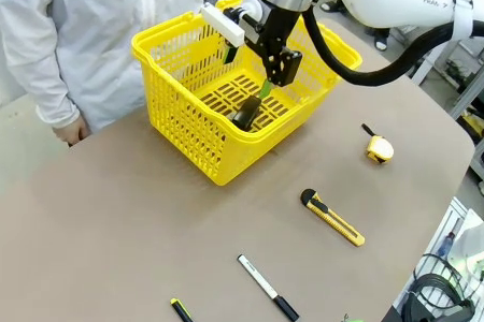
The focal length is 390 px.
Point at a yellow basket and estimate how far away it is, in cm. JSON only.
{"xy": [202, 130], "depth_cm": 56.0}
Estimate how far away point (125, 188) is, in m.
0.64
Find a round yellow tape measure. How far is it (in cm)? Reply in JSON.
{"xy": [380, 149], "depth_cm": 76.5}
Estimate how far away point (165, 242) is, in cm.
61.2
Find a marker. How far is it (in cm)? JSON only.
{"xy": [274, 296], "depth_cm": 59.4}
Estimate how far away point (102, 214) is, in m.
0.61
